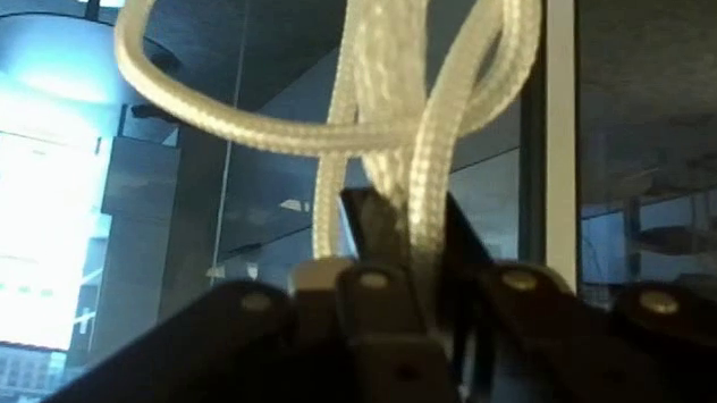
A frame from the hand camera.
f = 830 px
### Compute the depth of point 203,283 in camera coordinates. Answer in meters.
4.68 meters

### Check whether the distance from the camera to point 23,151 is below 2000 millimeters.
no

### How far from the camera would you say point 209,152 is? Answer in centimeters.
509 centimeters

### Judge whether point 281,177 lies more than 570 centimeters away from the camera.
no

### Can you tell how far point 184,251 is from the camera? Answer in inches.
192 inches

